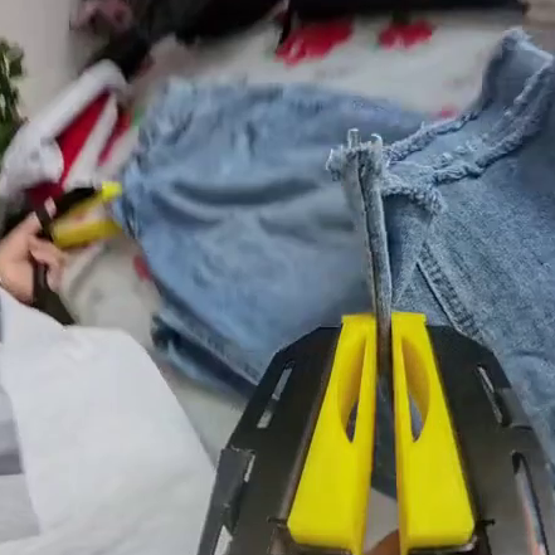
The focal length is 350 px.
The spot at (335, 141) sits 0.346 meters from the camera.
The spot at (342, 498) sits 0.059 meters from the camera.
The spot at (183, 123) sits 0.531 meters from the camera.
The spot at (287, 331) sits 0.292 meters from the camera.
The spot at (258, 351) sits 0.300 meters from the camera.
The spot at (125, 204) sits 0.511 meters from the camera.
